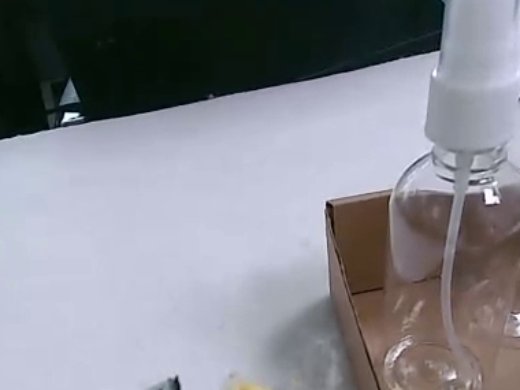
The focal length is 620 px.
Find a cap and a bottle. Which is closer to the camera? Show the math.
Cap: pixel (474, 82), depth ≈ 18.1 cm
Bottle: pixel (461, 201), depth ≈ 21.7 cm
Comparison: 18.1 < 21.7
Closer to the camera: cap
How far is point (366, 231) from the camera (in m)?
0.327
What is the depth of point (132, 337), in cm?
35.9
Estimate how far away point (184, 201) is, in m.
0.452
